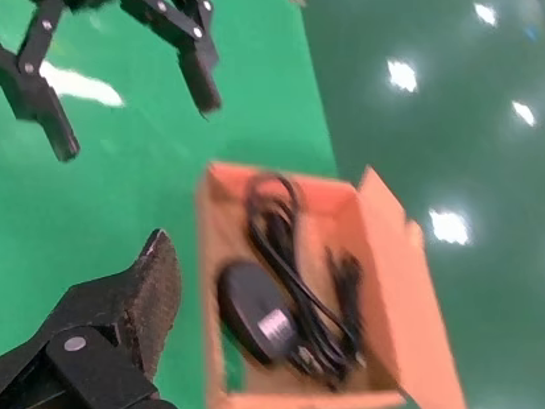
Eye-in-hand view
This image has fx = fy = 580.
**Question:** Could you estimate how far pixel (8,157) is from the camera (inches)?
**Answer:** 22.3in

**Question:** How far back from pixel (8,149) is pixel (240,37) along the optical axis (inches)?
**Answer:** 10.0in

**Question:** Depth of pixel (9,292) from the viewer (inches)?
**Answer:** 19.7in

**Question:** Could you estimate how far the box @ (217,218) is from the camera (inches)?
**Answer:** 24.7in

